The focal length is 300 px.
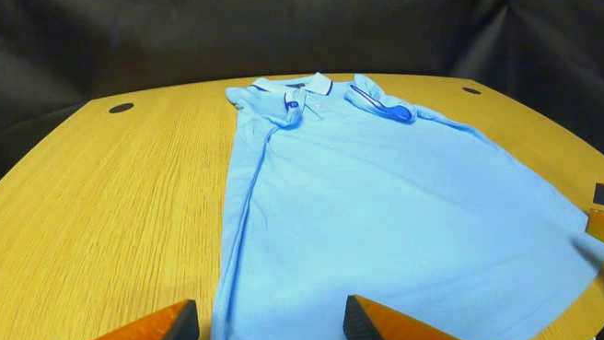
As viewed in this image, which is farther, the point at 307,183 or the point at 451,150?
the point at 451,150

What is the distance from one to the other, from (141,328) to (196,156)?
0.257 m

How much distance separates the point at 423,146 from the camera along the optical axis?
35.0 cm

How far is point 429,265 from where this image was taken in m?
0.189

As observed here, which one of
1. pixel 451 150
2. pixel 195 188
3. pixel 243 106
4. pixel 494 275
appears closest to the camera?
pixel 494 275

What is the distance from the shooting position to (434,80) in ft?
2.328

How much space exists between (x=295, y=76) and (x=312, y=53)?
3.23 inches

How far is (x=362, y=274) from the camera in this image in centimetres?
18.5

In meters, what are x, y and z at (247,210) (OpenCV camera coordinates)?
(-0.045, 0.038, 0.238)

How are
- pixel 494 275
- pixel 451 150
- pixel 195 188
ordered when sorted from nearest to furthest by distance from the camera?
1. pixel 494 275
2. pixel 195 188
3. pixel 451 150

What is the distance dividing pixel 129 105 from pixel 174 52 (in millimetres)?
178

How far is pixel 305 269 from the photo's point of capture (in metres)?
0.189

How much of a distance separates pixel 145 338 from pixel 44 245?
0.630 feet

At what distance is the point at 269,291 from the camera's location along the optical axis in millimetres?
171

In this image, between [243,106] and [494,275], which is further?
[243,106]

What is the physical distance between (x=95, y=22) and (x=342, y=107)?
0.582 metres

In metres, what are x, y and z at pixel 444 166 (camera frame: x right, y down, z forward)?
(0.163, -0.007, 0.310)

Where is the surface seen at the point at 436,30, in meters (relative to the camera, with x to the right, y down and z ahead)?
(0.398, -0.453, 0.696)

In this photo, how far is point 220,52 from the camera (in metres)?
0.611

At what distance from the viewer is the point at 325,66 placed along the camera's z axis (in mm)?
697

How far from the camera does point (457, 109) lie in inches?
19.97

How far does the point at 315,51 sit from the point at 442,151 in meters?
0.463
